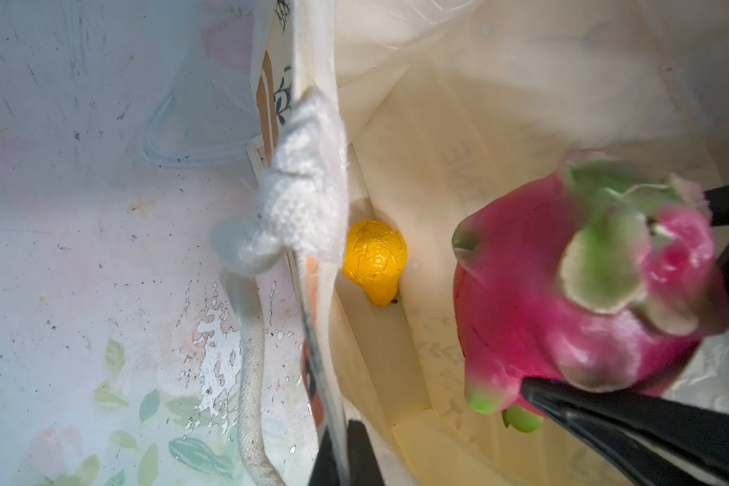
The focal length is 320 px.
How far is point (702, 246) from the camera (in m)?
0.091
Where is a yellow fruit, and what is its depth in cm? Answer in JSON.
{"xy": [375, 244], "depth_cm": 28.8}
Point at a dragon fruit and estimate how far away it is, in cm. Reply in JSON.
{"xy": [589, 290], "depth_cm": 9.5}
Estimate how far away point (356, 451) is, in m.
0.077
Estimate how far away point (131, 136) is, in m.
0.310
